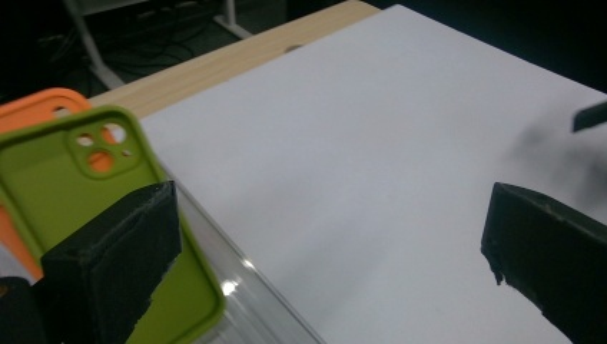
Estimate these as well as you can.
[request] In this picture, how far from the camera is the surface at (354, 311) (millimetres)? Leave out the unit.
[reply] 226
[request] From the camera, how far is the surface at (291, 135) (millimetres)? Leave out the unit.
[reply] 336
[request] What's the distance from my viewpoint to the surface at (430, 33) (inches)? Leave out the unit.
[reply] 20.6
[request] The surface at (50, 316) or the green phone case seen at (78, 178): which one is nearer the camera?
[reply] surface at (50, 316)
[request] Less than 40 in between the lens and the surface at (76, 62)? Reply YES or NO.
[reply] NO
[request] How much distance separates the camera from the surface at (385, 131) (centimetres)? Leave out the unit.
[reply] 35.5
